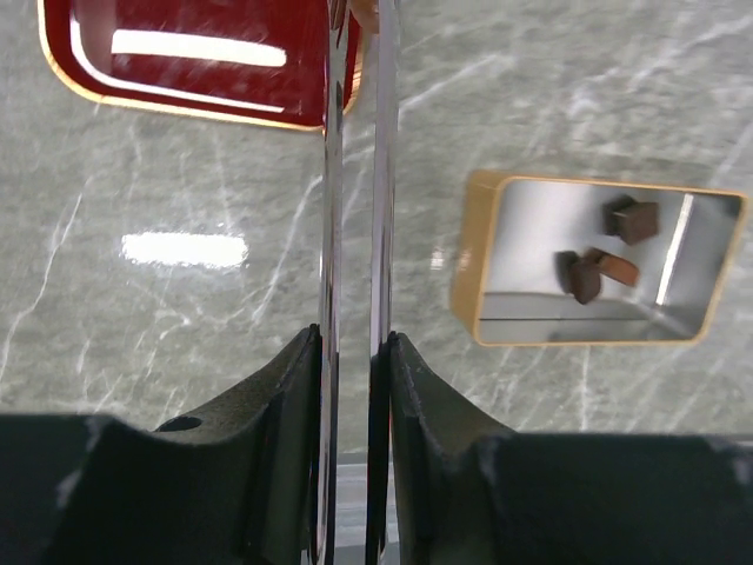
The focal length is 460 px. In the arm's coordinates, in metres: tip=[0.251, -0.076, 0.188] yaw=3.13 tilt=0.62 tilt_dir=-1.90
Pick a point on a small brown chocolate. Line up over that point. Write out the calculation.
Small brown chocolate: at (584, 276)
Going straight down, the gripper lands at: (311, 235)
Gap right in the picture ≈ 0.199 m
Gap up in the picture ≈ -0.032 m
Picture right, in the arm's axes = (cos(yaw), sin(yaw)) = (cos(3.13), sin(3.13)) = (-1.000, 0.012)
Picture up, in the arm's axes = (-sin(yaw), cos(yaw)) = (-0.012, -1.000)
Move = gap right × picture right + gap up × picture up = 0.199 × (-1.000, 0.012) + (-0.032) × (-0.012, -1.000) = (-0.199, 0.034) m
Goal = tip + move = (0.251, -0.076) + (-0.199, 0.034) = (0.052, -0.042) m
Distance to move = √((-0.199)² + 0.034²) = 0.202 m
Lined up to begin with (within 0.02 m)? 0.202 ≥ 0.02, so no
